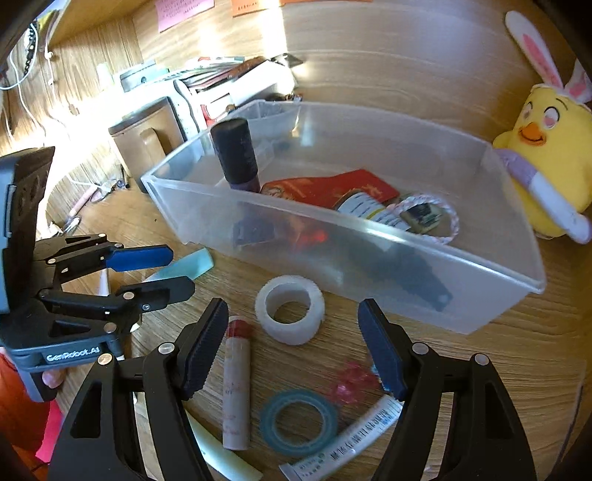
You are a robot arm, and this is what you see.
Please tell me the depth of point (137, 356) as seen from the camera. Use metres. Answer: It's about 0.131 m away.
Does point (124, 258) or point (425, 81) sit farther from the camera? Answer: Point (425, 81) sits farther back.
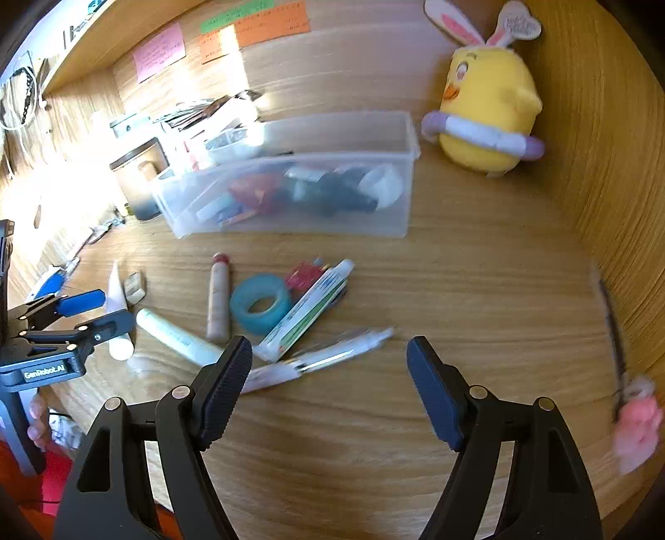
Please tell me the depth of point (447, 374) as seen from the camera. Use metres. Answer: It's about 0.079 m away.
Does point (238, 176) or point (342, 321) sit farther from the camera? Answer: Point (238, 176) sits farther back.
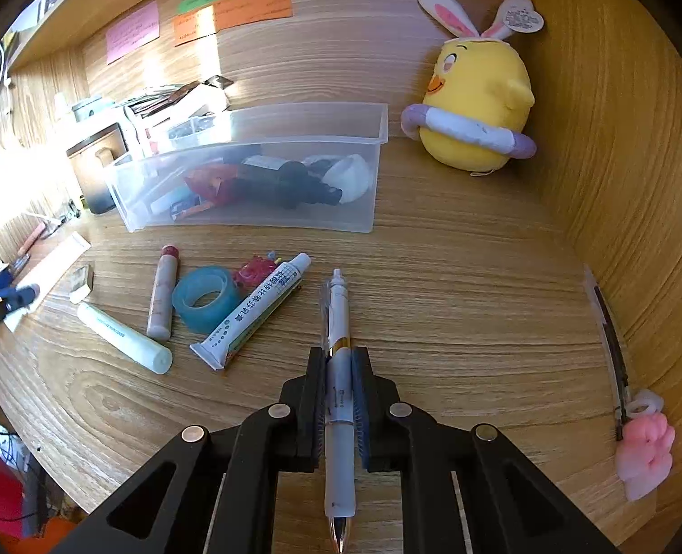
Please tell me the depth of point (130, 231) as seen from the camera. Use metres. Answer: It's about 0.234 m away.
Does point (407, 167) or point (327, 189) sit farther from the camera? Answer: Point (407, 167) sits farther back.
